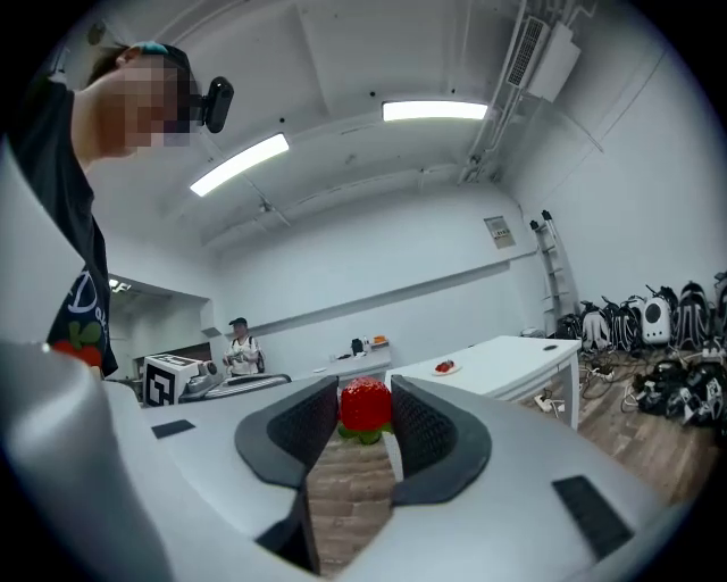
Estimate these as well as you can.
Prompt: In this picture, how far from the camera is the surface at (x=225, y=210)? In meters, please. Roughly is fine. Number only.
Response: 2.2

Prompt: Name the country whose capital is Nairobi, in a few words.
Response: Kenya

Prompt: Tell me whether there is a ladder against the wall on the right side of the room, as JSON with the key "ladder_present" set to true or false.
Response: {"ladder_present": true}

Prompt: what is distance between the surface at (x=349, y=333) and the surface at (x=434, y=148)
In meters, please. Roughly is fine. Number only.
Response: 3.1

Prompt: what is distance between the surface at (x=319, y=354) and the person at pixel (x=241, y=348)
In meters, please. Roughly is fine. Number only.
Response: 1.1

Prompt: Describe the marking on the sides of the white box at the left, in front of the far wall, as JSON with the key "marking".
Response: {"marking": "bold black-and-white square pattern, like a fiducial marker"}

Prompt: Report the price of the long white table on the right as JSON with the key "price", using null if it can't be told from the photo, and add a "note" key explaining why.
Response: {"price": null, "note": "The photo doesn't show what the table cost."}

